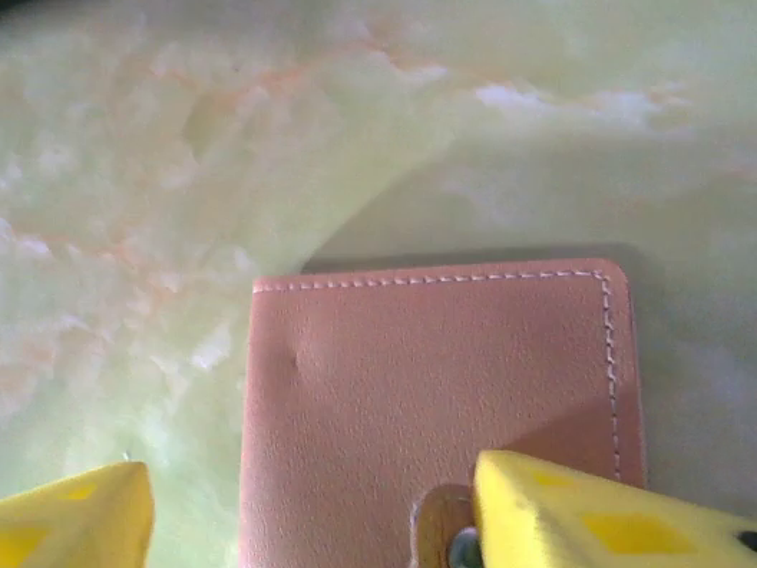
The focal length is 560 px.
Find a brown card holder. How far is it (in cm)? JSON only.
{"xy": [413, 379], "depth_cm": 10.5}
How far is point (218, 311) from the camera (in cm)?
14.7
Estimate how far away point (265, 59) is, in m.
0.156
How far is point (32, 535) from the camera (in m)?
0.071
